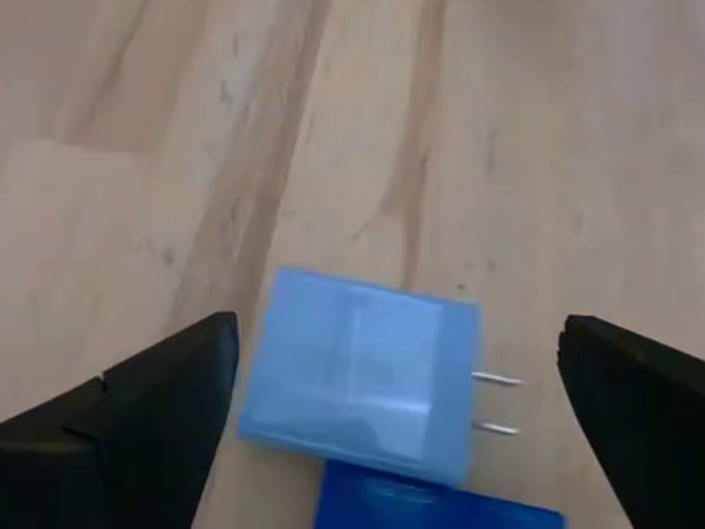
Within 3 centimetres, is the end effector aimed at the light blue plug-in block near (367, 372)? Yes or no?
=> Yes
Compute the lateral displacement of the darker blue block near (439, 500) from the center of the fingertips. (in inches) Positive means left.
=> -0.5
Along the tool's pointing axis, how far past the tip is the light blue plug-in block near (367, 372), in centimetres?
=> 0.9
